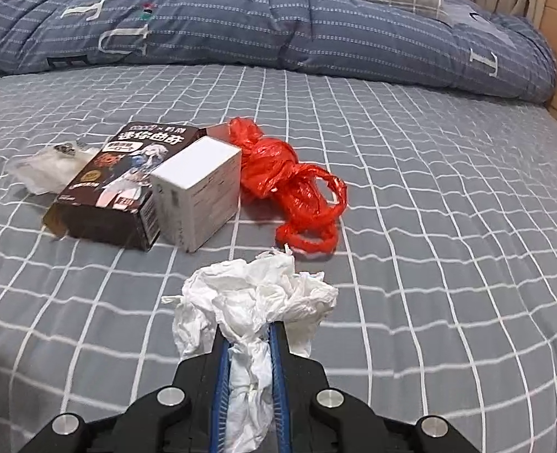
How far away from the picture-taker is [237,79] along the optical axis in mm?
691

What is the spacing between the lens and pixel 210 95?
59.5 centimetres

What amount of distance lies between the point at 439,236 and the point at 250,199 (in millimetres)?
199

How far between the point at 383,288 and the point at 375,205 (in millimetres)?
114

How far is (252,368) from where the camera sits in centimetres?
10.2

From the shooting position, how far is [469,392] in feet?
0.64

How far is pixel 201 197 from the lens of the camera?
251 millimetres

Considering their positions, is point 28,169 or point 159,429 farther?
point 28,169

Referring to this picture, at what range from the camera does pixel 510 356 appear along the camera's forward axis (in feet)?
0.71

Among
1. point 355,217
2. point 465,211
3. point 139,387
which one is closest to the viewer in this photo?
point 139,387

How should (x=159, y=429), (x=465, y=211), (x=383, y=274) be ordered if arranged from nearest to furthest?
(x=159, y=429) < (x=383, y=274) < (x=465, y=211)

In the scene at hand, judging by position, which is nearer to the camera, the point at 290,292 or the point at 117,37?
the point at 290,292

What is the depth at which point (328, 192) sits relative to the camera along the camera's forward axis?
0.36 meters

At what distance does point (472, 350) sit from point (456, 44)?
84.4 centimetres

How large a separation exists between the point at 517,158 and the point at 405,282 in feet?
1.58

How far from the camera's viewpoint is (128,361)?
7.30 inches

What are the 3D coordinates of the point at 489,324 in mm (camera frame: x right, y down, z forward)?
(183, 80, 242)

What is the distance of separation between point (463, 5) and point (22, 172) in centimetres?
125.3

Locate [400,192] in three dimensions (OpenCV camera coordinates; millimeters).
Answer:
(140, -40, 375)

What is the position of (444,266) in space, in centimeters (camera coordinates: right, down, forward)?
(15.7, 3.6, 29.4)

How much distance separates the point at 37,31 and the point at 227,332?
43.81 inches

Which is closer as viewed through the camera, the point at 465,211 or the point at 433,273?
the point at 433,273

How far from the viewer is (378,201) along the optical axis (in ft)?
1.17
